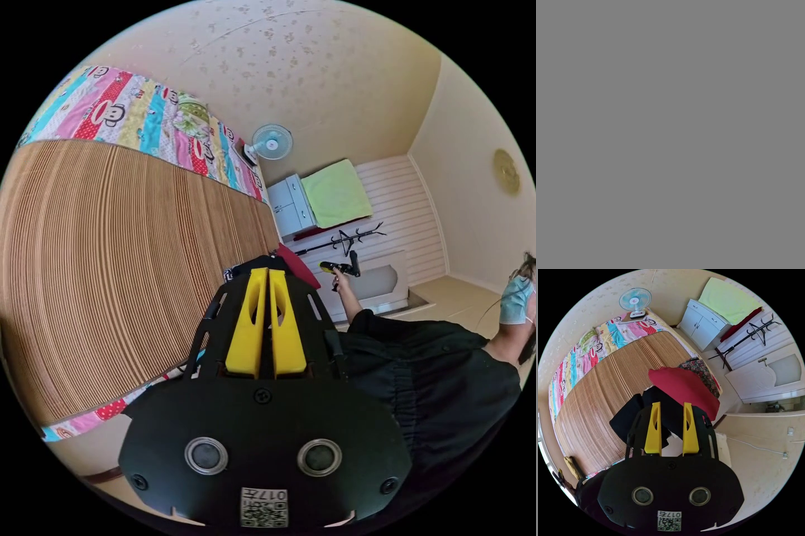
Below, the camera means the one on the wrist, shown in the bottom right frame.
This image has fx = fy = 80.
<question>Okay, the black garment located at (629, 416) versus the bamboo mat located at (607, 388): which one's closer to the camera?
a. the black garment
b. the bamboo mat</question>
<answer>a</answer>
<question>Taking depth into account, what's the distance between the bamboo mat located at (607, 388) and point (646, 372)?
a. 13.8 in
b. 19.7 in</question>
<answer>a</answer>
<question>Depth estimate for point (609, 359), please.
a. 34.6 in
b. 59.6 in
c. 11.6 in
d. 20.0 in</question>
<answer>d</answer>
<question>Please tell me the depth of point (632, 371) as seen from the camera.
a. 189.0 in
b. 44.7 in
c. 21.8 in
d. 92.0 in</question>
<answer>c</answer>
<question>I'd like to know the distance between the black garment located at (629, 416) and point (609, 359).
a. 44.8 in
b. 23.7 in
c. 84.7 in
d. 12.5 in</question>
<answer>b</answer>
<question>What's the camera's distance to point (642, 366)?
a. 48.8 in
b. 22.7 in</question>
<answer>b</answer>
